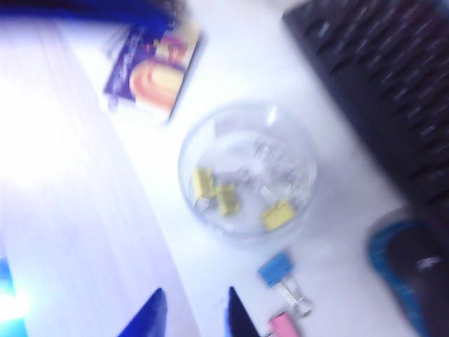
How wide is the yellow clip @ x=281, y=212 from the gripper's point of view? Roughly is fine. 18 mm.
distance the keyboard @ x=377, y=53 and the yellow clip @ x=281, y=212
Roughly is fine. 169 mm.
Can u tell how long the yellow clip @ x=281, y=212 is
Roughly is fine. 29 mm.
